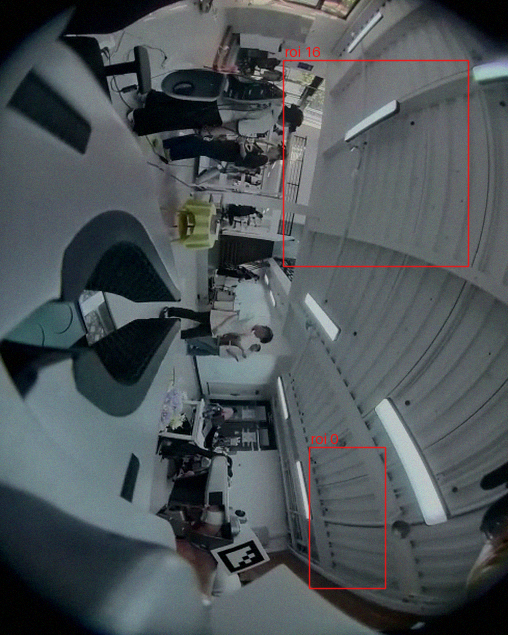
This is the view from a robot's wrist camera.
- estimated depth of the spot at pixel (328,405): 8.0 ft
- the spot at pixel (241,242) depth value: 17.6 ft
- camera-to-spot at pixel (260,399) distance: 17.6 ft
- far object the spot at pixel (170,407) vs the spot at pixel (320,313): the spot at pixel (320,313)
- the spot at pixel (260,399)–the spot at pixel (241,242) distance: 19.0 ft
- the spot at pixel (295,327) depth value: 14.2 ft
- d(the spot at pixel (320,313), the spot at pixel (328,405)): 5.5 ft
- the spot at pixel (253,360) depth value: 14.0 ft
